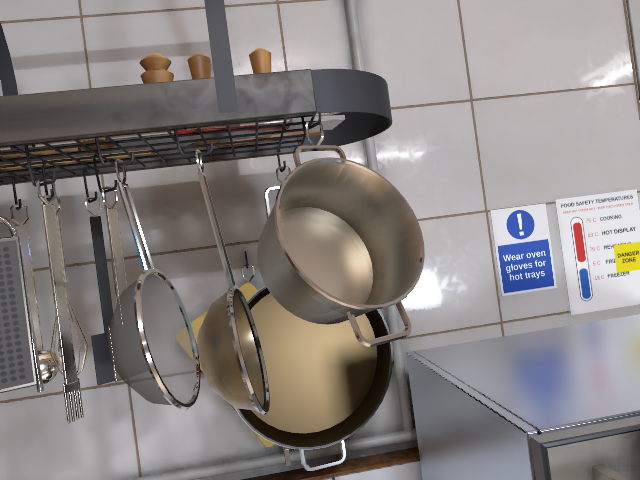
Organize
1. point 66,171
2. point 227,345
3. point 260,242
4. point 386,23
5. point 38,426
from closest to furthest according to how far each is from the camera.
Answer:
1. point 227,345
2. point 260,242
3. point 66,171
4. point 38,426
5. point 386,23

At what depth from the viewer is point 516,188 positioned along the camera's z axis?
1.149m

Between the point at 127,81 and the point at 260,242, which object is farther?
the point at 127,81

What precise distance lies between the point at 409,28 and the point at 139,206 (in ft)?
2.260

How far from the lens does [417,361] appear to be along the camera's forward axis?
36.87 inches

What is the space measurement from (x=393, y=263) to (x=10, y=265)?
0.486 m

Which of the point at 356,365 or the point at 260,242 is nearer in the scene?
the point at 260,242

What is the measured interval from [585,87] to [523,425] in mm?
896

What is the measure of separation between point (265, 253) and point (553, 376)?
452 millimetres

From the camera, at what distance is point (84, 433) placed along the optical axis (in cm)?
102.4

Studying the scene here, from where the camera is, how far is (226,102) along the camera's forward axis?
639 millimetres

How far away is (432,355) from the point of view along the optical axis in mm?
954

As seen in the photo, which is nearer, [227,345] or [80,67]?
[227,345]

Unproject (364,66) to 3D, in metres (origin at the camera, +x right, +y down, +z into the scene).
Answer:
(0.094, -0.366, 1.091)

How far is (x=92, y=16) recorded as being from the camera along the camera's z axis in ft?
3.433

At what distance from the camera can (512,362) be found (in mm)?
837

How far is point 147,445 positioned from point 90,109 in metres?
0.709

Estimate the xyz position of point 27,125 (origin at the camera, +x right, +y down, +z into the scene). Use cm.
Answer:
(-34.5, -13.5, 61.1)

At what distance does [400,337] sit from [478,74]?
777 millimetres

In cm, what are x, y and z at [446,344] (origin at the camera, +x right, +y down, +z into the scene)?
(27.4, 22.6, 112.0)

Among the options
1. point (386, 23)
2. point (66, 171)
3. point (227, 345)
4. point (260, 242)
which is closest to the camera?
point (227, 345)

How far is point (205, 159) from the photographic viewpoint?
2.925 feet

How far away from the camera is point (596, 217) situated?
1.168m
